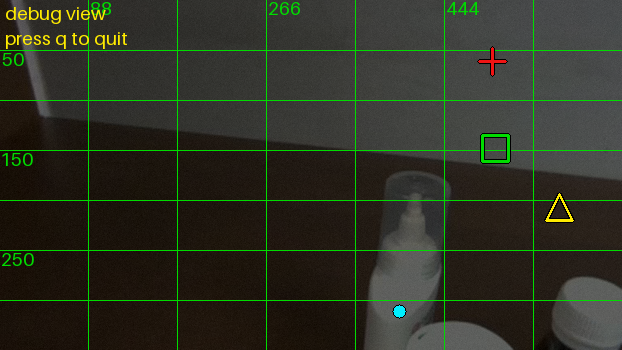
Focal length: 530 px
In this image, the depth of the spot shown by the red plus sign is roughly 22.0 in.
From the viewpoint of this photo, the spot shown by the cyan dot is 9.2 in away.
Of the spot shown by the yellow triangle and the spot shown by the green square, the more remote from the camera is the spot shown by the green square.
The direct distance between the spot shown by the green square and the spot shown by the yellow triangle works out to 4.3 in.
